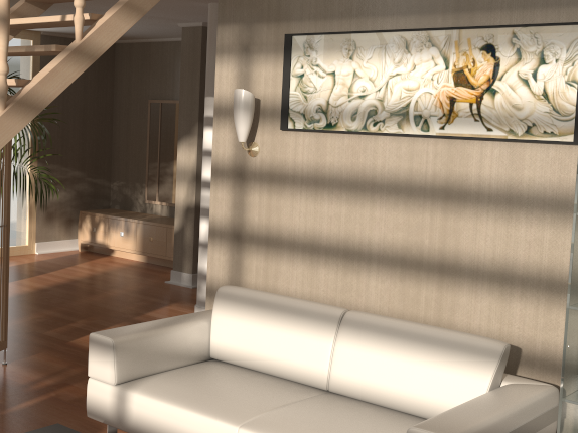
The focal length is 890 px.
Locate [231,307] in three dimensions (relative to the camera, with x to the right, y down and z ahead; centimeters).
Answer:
(-28, 44, 428)

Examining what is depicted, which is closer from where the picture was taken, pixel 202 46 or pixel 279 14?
pixel 279 14

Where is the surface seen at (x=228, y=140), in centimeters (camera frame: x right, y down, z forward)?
(-33, -41, 484)

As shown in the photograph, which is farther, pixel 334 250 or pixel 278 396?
pixel 334 250

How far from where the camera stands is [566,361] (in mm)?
3177

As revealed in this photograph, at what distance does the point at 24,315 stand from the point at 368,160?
137 inches

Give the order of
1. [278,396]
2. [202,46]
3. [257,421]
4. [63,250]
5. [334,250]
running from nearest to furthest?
[257,421] → [278,396] → [334,250] → [202,46] → [63,250]

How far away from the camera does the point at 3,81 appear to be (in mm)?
3796

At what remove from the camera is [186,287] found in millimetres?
8140

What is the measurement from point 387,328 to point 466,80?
3.75 ft

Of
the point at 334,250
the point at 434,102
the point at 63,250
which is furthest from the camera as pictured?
the point at 63,250

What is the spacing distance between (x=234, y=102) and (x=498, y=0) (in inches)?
55.9

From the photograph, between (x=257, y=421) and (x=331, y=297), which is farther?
(x=331, y=297)

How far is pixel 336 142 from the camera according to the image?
14.5 ft

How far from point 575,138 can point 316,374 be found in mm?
1455

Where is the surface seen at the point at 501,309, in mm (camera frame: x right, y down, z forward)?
(910, 399, 3963)

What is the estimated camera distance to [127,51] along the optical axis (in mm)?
10058

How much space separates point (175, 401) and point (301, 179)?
1.40 metres

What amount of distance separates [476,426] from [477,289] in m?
1.07

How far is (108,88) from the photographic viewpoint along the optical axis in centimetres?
1015

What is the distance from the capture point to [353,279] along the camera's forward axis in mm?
4408

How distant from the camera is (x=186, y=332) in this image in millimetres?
4207

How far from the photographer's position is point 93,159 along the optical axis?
10.1 metres
